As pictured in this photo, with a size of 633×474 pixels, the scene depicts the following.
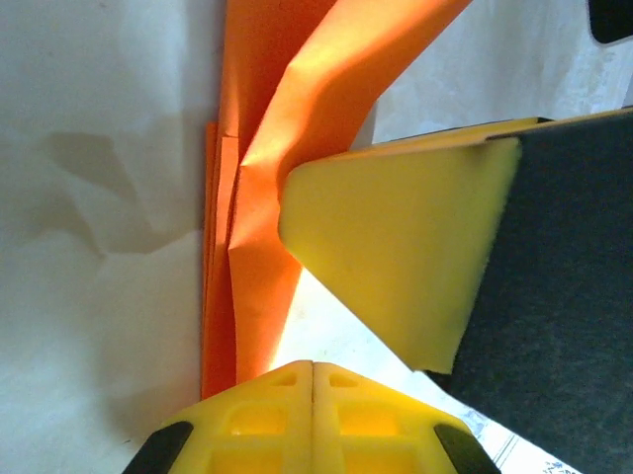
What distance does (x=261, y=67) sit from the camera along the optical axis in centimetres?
7.7

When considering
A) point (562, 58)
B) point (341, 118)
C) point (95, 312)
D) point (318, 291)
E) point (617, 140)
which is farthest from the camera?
point (562, 58)

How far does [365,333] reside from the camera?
5.56 inches

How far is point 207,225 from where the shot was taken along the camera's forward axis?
79 millimetres

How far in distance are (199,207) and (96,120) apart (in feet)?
0.079

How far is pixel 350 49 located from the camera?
8.1 cm

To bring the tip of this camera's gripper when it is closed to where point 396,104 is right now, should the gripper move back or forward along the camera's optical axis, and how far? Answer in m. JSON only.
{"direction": "forward", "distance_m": 0.025}

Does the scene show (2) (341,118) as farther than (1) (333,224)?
Yes

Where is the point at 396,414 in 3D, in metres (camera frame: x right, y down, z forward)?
(0.015, 0.031, 0.068)

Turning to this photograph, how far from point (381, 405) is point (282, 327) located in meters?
0.037

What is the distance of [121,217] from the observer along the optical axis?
0.219ft

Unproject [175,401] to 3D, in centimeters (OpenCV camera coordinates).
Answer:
(-3.0, 3.6, 8.5)

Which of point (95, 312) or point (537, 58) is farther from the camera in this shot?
point (537, 58)

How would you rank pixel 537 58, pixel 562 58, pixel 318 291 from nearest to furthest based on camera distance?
pixel 318 291
pixel 537 58
pixel 562 58

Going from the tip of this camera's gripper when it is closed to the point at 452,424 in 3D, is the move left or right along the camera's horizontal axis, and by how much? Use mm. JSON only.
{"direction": "right", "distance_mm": 22}

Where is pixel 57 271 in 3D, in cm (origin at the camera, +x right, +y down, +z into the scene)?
(-4.0, 0.5, 6.2)

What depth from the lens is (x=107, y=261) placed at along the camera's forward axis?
67 millimetres

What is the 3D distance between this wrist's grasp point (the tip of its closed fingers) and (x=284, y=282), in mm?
25

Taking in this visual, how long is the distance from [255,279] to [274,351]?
0.023m

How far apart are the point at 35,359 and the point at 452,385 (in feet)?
0.214

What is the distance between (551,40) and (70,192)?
25.2cm

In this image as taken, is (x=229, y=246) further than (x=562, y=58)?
No

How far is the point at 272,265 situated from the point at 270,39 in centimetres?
4.8

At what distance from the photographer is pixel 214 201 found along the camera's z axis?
7.8 cm

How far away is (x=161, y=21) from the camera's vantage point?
63mm

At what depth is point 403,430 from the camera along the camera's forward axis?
6.4 centimetres

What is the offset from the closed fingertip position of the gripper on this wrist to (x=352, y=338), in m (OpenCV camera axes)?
(0.014, 0.000, 0.042)
